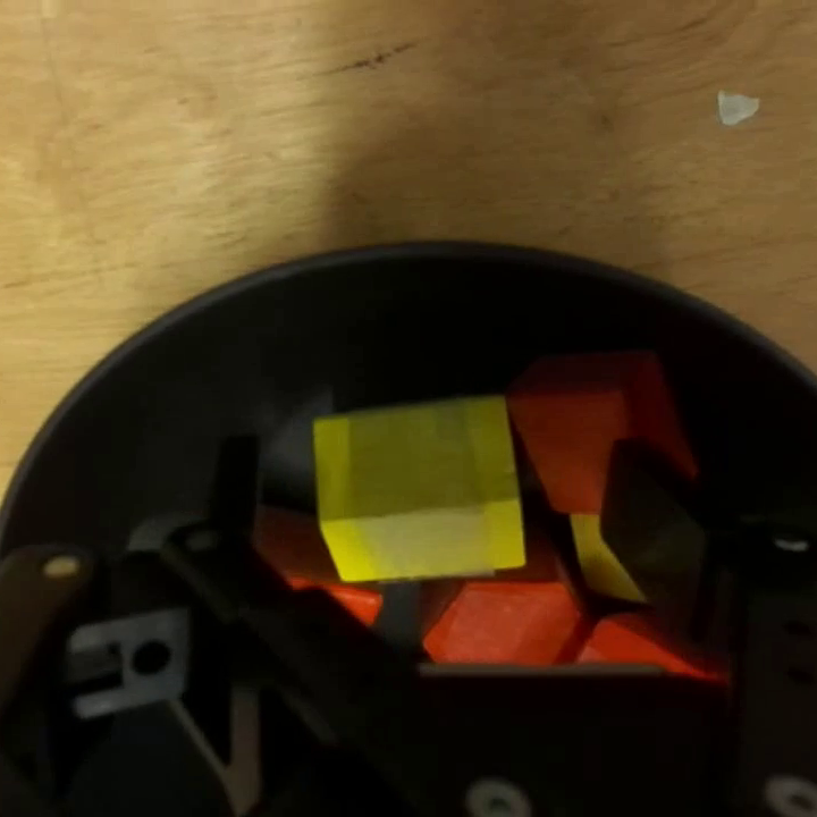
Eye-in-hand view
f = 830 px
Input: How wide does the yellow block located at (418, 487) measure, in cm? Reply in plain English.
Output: For the yellow block located at (418, 487), the width is 3.7 centimeters.
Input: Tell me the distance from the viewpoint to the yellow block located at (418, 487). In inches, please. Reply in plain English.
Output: The yellow block located at (418, 487) has a depth from the camera of 6.0 inches.
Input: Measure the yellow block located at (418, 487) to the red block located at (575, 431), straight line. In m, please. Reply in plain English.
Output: The yellow block located at (418, 487) and the red block located at (575, 431) are 0.032 meters apart.
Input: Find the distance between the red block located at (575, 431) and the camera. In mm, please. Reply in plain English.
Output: From the lens, the red block located at (575, 431) is about 157 millimeters away.
